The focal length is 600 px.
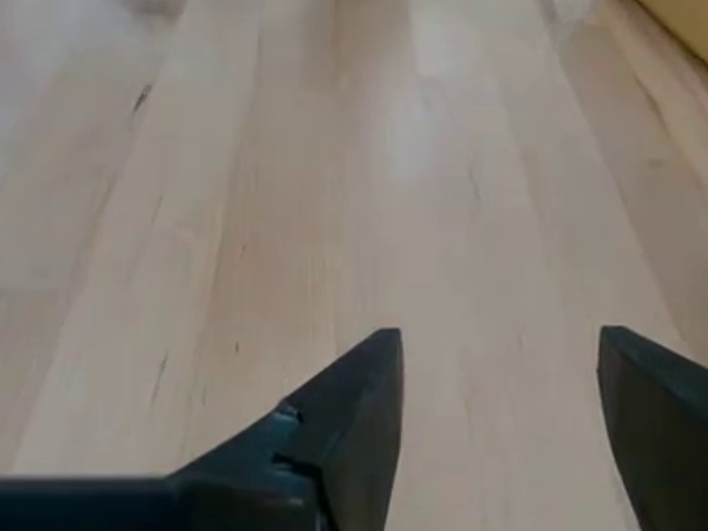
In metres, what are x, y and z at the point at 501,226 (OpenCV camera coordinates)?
(0.067, -0.018, 0.267)

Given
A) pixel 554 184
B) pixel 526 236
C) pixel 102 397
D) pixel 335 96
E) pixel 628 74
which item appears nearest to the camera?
pixel 102 397

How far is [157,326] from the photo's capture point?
227 mm

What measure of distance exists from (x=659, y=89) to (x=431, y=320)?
0.242m

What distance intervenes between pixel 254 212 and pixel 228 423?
98mm

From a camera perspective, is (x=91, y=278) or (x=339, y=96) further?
(x=339, y=96)

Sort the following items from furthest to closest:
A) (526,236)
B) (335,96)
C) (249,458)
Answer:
(335,96)
(526,236)
(249,458)

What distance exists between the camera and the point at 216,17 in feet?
1.233

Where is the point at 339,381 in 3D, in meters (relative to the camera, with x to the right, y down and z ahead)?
(-0.002, 0.016, 0.084)

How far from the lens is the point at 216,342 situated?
8.76 inches

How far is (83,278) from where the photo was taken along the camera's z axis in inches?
9.43

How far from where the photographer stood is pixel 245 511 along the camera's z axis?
4.6 cm

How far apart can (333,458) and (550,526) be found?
0.474ft

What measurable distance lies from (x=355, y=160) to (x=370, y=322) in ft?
0.313

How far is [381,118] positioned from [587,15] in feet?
0.690

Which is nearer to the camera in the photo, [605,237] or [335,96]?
[605,237]

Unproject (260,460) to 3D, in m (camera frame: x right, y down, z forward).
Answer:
(-0.010, 0.020, 0.065)

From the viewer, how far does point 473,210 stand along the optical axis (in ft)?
0.898

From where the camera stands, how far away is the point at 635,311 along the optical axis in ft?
0.780

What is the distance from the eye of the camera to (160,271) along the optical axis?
0.799 feet

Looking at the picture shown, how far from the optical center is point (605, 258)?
0.844ft

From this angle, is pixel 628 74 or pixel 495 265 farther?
pixel 628 74

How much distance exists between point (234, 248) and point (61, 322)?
66 millimetres
